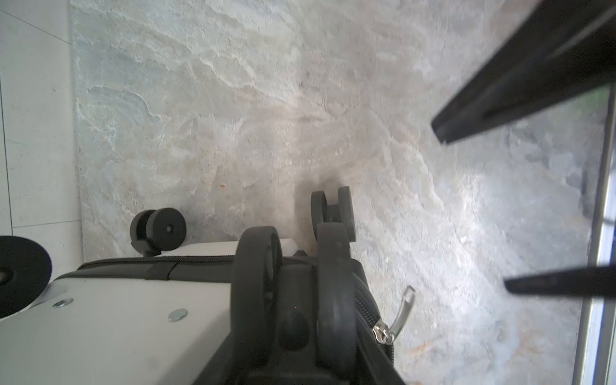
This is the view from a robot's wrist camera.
In this photo, of the spot at [279, 184] and the spot at [73, 67], the one closer to the camera is the spot at [279, 184].
In this image, the depth of the spot at [528, 320] is roughly 21.8 cm.
Of the two, the spot at [205, 265] and the spot at [210, 24], the one nearest the camera is the spot at [205, 265].
A string stretched from the spot at [205, 265] to the spot at [73, 67] would measure 43.2 cm.
